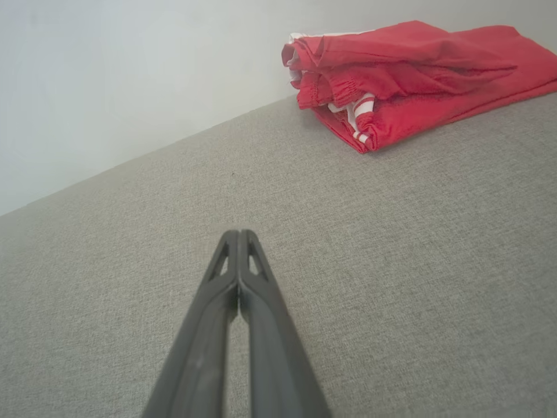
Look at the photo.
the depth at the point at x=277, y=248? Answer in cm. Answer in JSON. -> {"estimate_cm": 19.0}
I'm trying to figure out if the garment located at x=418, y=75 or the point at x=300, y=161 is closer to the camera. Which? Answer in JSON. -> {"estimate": "garment located at x=418, y=75"}
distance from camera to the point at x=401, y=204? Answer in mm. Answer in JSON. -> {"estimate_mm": 196}
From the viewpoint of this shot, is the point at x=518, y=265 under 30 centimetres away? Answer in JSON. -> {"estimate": true}
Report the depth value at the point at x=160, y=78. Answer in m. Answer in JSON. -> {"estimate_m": 0.485}
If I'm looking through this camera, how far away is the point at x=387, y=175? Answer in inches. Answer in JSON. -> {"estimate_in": 8.6}
